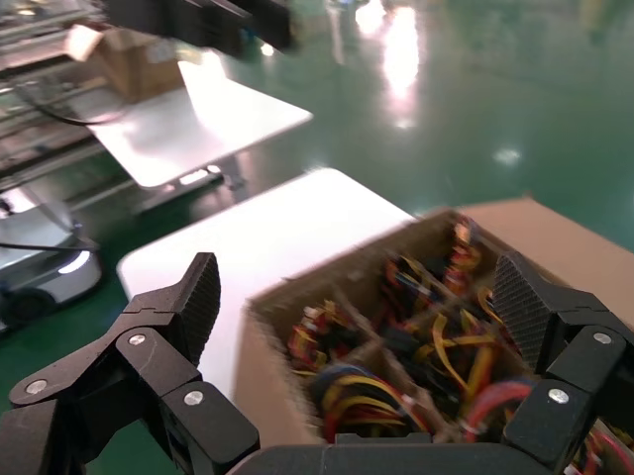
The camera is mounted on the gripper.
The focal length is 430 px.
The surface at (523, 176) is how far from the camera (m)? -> 1.91 metres
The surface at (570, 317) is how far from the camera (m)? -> 0.11 metres
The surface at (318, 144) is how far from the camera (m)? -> 2.41 metres
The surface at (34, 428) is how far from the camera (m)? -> 0.08 metres
